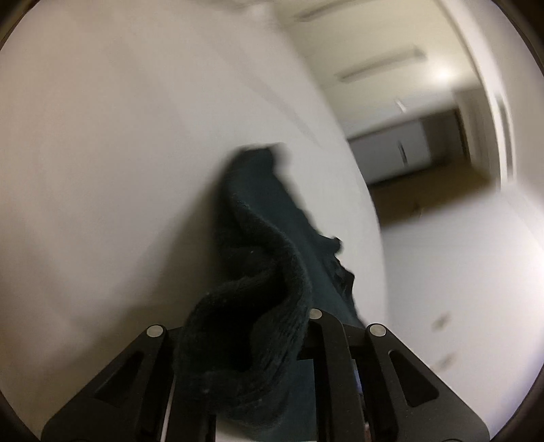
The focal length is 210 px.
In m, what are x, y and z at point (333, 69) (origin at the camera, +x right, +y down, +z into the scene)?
(0.663, -1.496, 1.611)

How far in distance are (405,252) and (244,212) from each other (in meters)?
2.008

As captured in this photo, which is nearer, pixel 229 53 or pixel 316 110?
pixel 229 53

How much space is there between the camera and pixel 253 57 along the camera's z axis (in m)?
0.290

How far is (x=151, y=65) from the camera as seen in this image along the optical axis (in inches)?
4.54

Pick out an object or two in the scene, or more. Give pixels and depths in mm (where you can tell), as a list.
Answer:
- doorway (408,163): 2794 mm
- dark green knit garment (268,217)
- white bed (101,135): 83 mm

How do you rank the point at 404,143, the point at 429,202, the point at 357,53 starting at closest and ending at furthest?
1. the point at 357,53
2. the point at 429,202
3. the point at 404,143

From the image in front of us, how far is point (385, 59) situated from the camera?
1.340 meters

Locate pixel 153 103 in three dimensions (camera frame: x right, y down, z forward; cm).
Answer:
(-7.9, -8.2, 11.6)

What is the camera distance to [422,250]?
1527 mm

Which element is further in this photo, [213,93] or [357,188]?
[357,188]

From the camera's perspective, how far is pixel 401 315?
120.0 centimetres

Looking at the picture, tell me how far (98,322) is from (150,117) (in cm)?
12.5

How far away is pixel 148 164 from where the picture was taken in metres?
0.109

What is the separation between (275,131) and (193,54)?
15.3cm

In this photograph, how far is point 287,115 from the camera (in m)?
0.335

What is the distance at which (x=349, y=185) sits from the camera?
67.8cm

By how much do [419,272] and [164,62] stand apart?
1.940 metres
